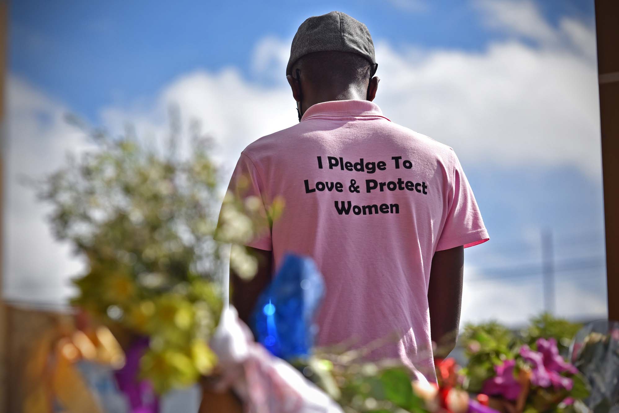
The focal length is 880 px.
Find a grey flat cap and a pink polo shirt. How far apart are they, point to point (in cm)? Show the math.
Grey flat cap: at (331, 37), depth ≈ 201.1 cm
Pink polo shirt: at (365, 218), depth ≈ 183.1 cm
Difference in the image plane ≈ 41.6 cm
Depth difference = 201.1 − 183.1 = 18.0 cm
Distance = √(difference in the image plane² + depth difference²) = √(41.6² + 18.0²) = 45.3 cm
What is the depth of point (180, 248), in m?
1.253
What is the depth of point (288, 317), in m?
1.326
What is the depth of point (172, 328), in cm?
119.3
